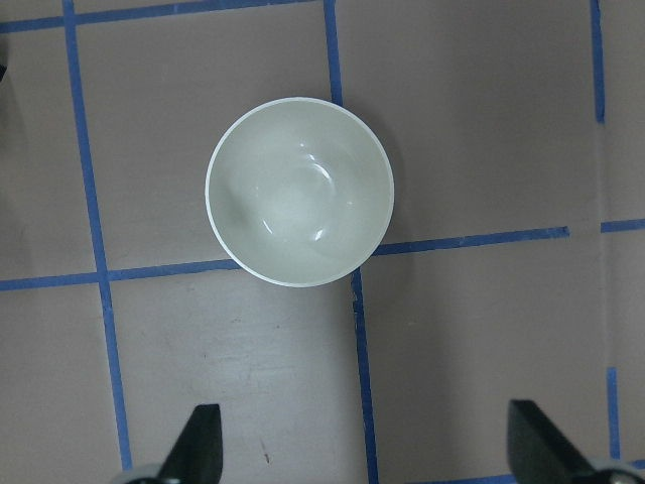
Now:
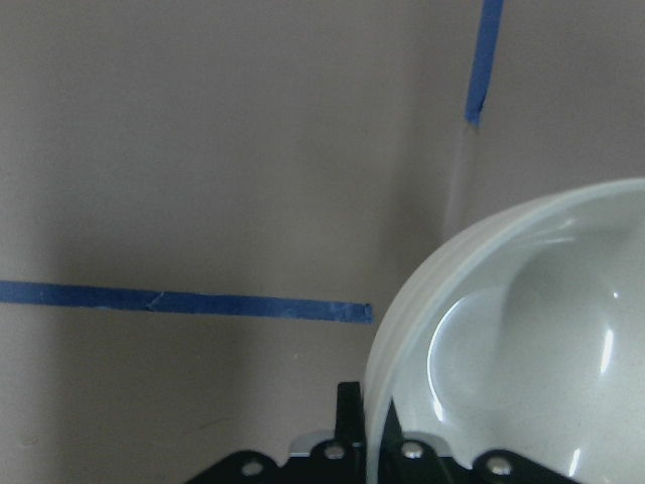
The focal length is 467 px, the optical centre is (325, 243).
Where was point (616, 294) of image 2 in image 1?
out of view
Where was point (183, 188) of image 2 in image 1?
[466, 185]
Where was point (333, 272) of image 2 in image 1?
[544, 213]
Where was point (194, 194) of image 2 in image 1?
[471, 187]
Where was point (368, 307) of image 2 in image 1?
[566, 227]
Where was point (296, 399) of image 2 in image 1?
[538, 282]
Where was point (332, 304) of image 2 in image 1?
[547, 229]
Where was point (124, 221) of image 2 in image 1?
[442, 206]
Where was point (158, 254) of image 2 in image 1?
[459, 219]
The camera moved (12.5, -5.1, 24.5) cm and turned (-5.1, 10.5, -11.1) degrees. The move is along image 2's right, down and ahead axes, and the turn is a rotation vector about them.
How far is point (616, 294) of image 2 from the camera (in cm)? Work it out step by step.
Match in image 1: out of view, so can't triangulate
Depth ≈ 18.7 cm
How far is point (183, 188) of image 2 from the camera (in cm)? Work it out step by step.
Match in image 1: (466, 185)
Lens distortion: small
Without the rotation = (466, 185) rotated by (5.1, -10.5, 11.1) degrees = (390, 165)
Shift in x = 390 - 183 = 207 px
Pixels from centre = 390 - 325 = 65 px
Depth = (focal length * move right - pixels from centre * move ahead) / shift = (467 * 12.5 - 65 * 24.5) / 207 = (5837.5 - 1592.5) / 207 = 4245 / 207 = 20.5 cm
